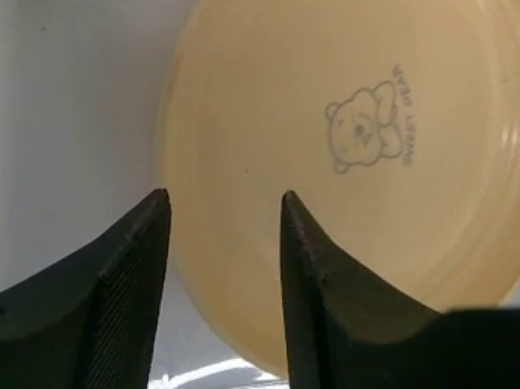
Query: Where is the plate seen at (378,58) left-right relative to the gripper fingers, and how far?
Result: It's 6.1 cm to the right.
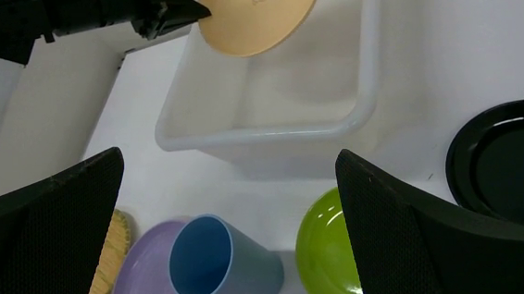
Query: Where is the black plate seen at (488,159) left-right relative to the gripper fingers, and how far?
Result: It's 26.1 cm to the right.
